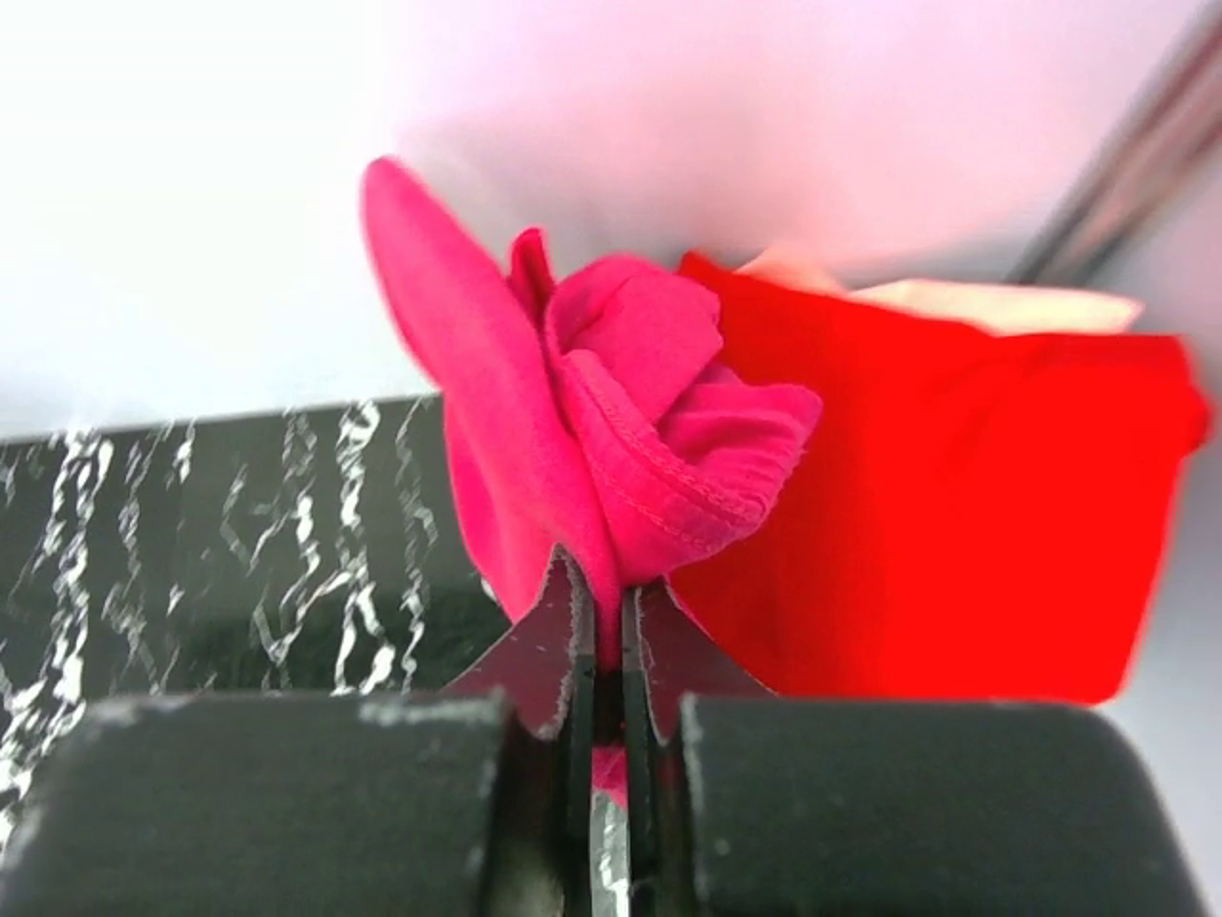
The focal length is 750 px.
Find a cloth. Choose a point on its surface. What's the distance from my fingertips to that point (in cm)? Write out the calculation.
Where the fingertips would meet: pixel (609, 564), depth ≈ 14.9 cm
Cloth: pixel (995, 306), depth ≈ 36.4 cm
Ahead = object depth - fingertip depth = 36.4 - 14.9 = 21.5 cm
Right of the fingertips ≈ 18.7 cm
Down from the fingertips ≈ -9.8 cm
Straight-line distance = √(ahead² + right² + down²) = √(21.5² + 18.7² + (-9.8)²) = 30.1 cm
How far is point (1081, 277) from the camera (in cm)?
38.0
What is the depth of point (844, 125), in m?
0.30
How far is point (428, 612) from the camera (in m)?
0.49
